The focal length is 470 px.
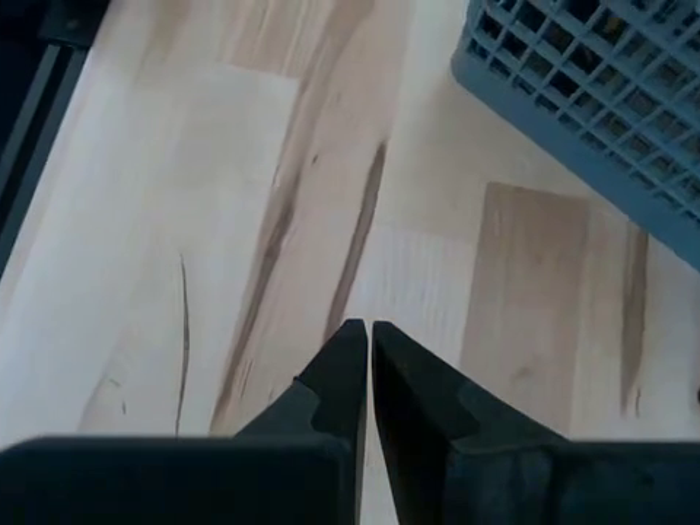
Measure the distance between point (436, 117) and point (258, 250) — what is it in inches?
3.76

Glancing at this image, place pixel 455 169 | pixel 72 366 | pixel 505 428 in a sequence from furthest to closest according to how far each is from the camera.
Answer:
1. pixel 455 169
2. pixel 72 366
3. pixel 505 428

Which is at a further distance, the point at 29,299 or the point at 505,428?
the point at 29,299

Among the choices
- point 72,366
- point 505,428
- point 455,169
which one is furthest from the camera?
point 455,169

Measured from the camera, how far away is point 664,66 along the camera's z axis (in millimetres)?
146

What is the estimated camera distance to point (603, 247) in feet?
0.650

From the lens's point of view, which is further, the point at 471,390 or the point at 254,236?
the point at 254,236

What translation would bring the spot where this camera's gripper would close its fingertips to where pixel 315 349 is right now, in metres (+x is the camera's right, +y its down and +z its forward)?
(-0.018, 0.015, 0.073)

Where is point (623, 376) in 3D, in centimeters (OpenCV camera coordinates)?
(10.5, 4.4, 18.7)

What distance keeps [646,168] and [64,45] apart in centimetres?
24.5

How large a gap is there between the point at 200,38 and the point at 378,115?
0.289 feet

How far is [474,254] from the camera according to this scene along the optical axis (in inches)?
7.66

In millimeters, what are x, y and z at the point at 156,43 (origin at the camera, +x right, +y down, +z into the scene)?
(-87, -99, 208)

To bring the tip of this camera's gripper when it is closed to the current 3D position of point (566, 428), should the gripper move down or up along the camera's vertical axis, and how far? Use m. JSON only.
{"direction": "down", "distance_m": 0.044}

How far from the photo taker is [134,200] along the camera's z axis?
19.2 cm

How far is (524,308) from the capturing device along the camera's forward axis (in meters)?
0.191

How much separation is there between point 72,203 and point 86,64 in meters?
0.065

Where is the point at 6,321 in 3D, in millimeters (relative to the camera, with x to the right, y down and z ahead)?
(-134, 23, 178)

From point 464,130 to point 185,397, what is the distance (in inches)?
6.19

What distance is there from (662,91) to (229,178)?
15.4 centimetres

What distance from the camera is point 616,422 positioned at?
0.184 m

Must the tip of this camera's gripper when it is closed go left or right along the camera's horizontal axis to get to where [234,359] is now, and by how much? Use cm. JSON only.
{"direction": "left", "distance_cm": 4.9}

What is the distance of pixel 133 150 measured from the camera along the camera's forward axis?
0.196 meters

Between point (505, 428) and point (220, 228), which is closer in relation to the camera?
point (505, 428)

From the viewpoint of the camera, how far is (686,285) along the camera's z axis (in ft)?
0.644

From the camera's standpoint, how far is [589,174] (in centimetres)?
19.9

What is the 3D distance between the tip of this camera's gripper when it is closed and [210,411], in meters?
0.095
